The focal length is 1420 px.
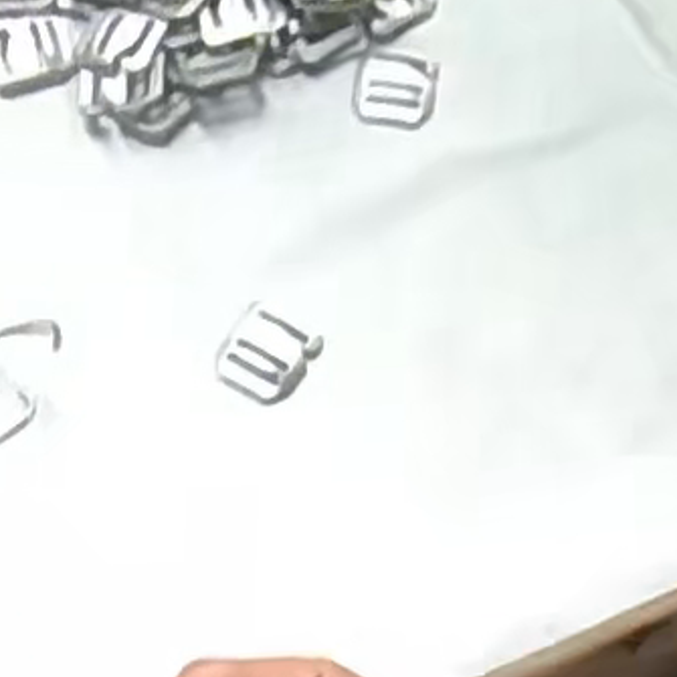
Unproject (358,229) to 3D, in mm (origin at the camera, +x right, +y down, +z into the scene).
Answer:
(7, -41, 537)

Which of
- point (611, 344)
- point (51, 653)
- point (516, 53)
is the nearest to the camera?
point (51, 653)

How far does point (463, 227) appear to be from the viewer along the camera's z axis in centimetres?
53.8

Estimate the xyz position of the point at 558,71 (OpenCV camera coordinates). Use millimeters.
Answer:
(87, -106, 577)

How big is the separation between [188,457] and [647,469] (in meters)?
0.159

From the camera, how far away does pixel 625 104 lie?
0.570m

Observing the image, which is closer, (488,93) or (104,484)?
(104,484)

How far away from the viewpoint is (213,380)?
508 millimetres

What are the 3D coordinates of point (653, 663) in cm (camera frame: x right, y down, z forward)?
(10.5, 10.9, 48.3)

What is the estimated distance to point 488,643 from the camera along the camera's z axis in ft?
1.538

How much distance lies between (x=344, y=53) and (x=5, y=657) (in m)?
0.276

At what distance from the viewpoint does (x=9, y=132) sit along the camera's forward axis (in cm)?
56.0

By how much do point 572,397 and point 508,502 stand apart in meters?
0.047

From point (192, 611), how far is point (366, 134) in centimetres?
20.1

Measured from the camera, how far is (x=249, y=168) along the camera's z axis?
0.551 metres

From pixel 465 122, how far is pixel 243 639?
0.730 feet

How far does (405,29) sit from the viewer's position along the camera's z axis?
1.930 ft

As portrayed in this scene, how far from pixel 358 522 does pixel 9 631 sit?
0.124 meters

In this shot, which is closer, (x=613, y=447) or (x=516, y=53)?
(x=613, y=447)

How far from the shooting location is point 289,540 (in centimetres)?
48.5

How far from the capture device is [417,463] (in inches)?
19.61

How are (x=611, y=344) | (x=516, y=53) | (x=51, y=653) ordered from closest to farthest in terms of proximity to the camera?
(x=51, y=653) → (x=611, y=344) → (x=516, y=53)

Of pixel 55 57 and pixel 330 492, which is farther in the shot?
pixel 55 57
